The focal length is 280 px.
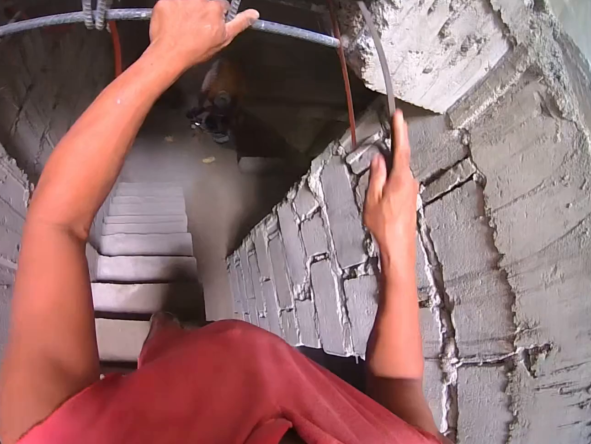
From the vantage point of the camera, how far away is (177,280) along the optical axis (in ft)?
5.042

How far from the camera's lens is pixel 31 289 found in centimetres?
15.2

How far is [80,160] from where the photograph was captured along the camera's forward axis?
0.668 ft

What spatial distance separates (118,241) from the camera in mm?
1699

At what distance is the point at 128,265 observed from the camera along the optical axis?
5.028 feet

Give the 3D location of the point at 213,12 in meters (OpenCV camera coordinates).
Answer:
(-0.086, -0.250, 0.254)

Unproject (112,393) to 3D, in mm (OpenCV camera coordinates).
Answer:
(-127, 133, 146)

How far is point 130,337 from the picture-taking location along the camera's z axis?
1.089 m

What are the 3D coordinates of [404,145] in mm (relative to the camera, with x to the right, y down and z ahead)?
(140, -91, 323)

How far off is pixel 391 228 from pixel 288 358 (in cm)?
21.6

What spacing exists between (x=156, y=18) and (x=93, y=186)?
0.706 feet

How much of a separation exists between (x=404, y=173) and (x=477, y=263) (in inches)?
14.10

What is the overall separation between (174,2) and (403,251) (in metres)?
0.421

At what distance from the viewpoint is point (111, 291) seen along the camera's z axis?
120.0 centimetres

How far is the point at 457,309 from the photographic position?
0.562m

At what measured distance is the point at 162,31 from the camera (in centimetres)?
24.3

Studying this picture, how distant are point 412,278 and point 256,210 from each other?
9.792 ft
